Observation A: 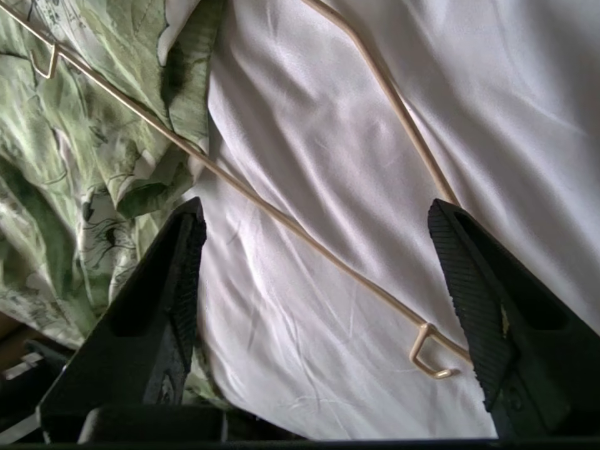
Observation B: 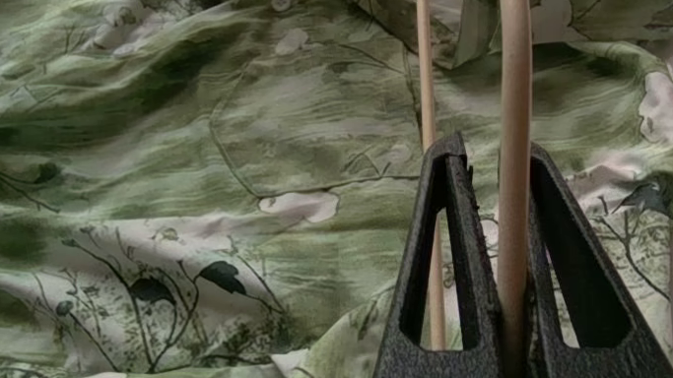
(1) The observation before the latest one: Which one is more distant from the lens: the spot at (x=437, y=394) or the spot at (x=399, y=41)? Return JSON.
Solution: {"value": "spot at (x=437, y=394)"}
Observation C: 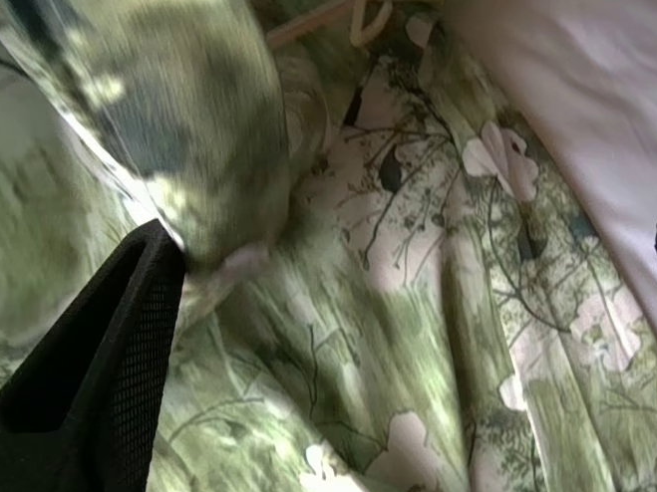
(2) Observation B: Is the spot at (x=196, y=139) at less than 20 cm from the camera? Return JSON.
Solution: {"value": false}
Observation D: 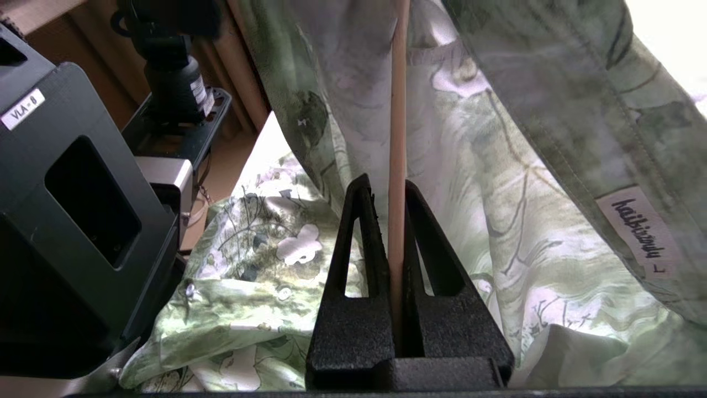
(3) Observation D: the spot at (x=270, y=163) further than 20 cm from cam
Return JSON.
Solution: {"value": true}
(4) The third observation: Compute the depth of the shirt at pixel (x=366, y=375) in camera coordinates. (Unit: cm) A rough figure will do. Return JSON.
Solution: {"value_cm": 31}
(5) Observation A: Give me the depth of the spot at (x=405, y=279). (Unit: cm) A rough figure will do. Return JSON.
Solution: {"value_cm": 20}
